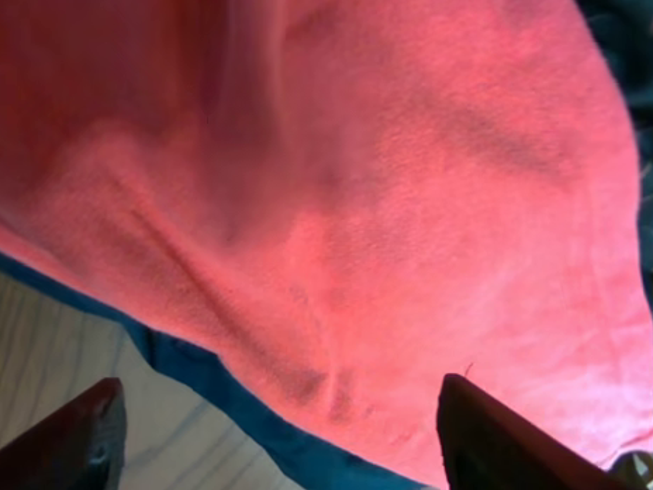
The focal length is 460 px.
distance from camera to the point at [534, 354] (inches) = 8
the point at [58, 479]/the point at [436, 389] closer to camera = point at [58, 479]
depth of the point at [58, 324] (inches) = 8
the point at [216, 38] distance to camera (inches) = 4
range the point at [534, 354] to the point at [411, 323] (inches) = 3
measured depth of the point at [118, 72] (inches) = 4
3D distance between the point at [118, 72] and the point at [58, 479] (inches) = 3
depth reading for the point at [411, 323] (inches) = 6
